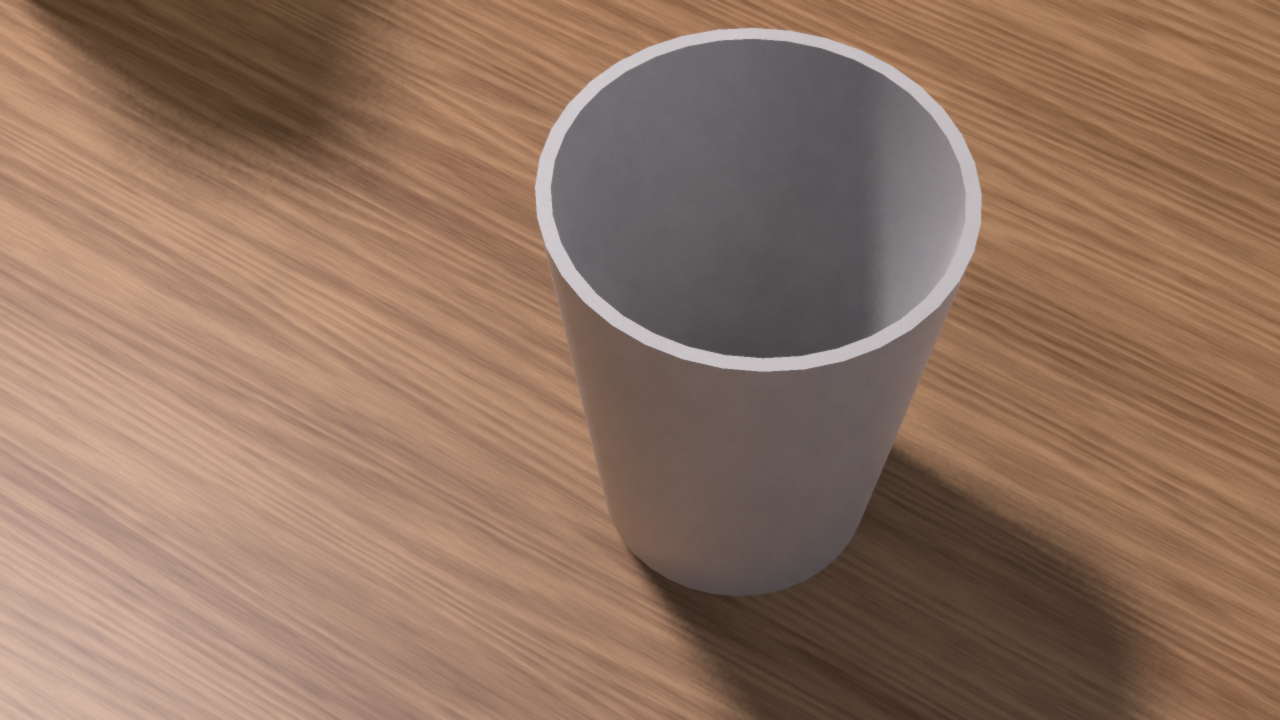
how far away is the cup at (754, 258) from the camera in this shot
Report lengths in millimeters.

Roughly 510 mm

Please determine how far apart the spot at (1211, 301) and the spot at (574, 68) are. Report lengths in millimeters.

Roughly 173 mm

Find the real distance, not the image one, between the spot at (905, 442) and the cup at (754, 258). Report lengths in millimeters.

Roughly 60 mm

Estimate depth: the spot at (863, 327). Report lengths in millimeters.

Roughly 505 mm

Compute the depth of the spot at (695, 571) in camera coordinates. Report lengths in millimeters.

Roughly 500 mm

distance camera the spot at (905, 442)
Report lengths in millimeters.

Roughly 533 mm

